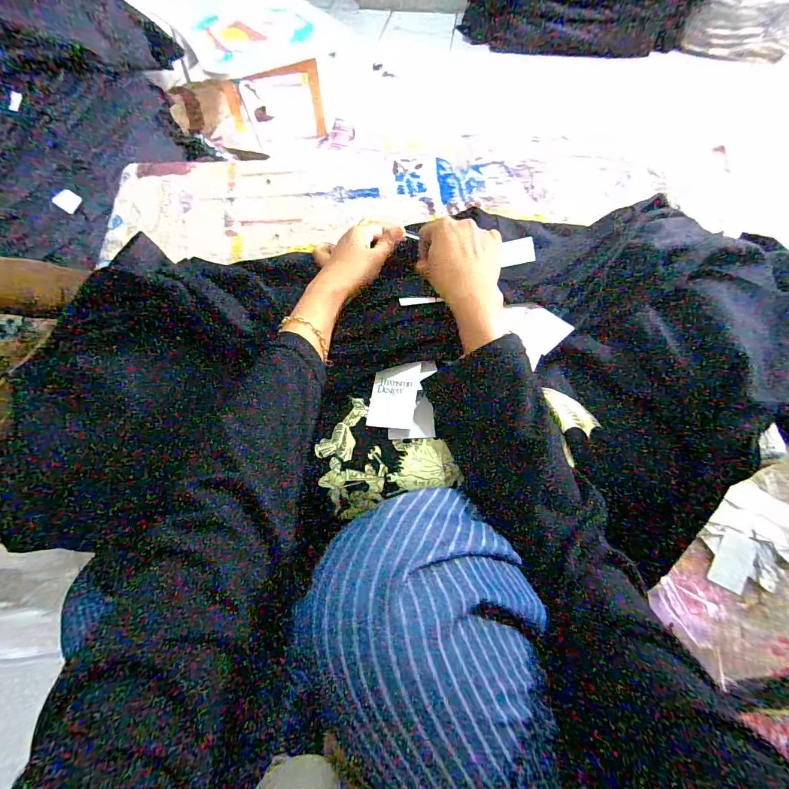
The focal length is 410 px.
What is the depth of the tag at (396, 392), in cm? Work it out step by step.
Endpoints: (404, 364), (391, 428)
Real span ≈ 6.4 cm
Span in pixels = sqrt((404 - 391)^2 + (428 - 364)^2) = 65 px
Distance = focal length * real span / span in pixels = 410 * 6.4 / 65 = 40.4 cm
